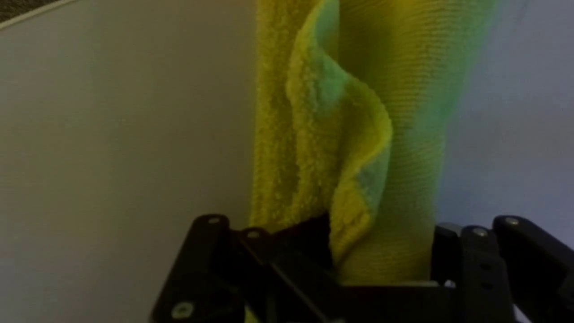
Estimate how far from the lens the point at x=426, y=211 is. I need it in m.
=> 0.126
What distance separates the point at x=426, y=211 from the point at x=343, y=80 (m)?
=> 0.059
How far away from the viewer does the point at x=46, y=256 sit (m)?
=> 0.151
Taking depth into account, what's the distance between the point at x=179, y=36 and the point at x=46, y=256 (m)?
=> 0.117
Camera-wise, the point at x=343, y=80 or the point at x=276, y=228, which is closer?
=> point at x=343, y=80
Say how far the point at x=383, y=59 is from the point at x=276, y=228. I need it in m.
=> 0.082
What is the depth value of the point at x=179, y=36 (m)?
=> 0.131
